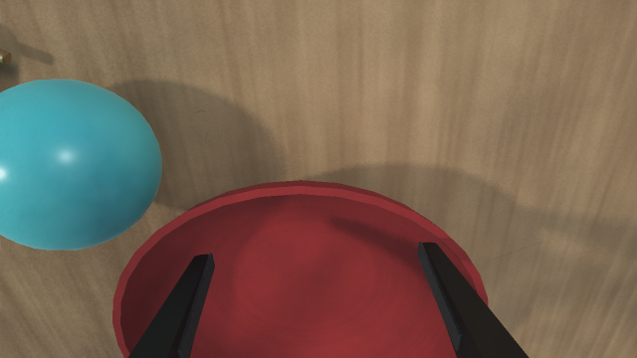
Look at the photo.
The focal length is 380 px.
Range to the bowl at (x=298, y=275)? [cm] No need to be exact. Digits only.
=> 19
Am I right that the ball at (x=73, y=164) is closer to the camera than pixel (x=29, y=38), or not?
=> Yes
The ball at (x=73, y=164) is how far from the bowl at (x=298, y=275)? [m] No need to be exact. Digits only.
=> 0.11
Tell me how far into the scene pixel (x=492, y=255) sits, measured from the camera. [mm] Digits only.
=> 188
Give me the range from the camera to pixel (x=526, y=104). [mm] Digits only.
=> 150
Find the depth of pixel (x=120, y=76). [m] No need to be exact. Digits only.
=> 0.14
